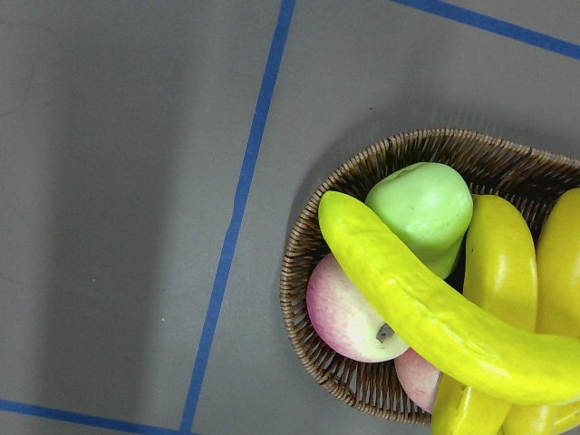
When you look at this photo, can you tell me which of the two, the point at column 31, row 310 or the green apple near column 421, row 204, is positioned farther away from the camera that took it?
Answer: That would be the point at column 31, row 310.
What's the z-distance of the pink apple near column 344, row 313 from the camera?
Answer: I'd estimate 0.274 meters.
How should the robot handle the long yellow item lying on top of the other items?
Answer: It should grasp the item gently around its middle and lift it slowly so that the items beneath it are not disturbed.
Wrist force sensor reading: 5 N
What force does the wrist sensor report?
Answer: The wrist sensor reports a force of 5 N.
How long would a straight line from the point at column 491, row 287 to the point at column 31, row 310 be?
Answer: I'd say 0.342 meters.
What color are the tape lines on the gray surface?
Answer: Blue.
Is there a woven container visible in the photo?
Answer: Yes, a woven container is visible.
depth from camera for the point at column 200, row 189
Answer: The depth is 0.326 meters.
